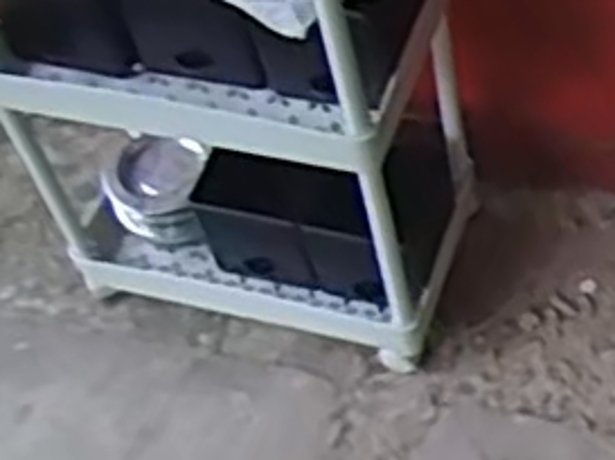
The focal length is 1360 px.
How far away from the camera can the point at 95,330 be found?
138.3 centimetres

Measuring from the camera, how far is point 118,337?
1373 mm

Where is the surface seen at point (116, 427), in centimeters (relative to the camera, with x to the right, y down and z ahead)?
(-17.4, 18.0, 129.5)

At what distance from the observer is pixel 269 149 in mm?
1058

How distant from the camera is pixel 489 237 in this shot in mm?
1375

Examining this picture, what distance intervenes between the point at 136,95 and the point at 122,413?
35.1cm

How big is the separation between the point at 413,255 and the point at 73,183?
1.692 ft

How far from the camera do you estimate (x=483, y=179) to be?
53.10 inches

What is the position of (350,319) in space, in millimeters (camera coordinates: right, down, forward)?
(41, 84, 1292)

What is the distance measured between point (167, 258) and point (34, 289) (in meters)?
0.156

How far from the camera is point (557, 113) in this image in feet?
4.222

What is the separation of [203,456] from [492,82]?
43.8 centimetres

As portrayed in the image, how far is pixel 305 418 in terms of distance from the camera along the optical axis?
1275 mm

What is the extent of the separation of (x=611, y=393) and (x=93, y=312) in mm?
522

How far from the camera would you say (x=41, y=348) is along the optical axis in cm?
138.9

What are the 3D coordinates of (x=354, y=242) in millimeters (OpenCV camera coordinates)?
(43, 11, 1233)

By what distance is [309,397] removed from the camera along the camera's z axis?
1287 mm

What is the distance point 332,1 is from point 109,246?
0.493 meters
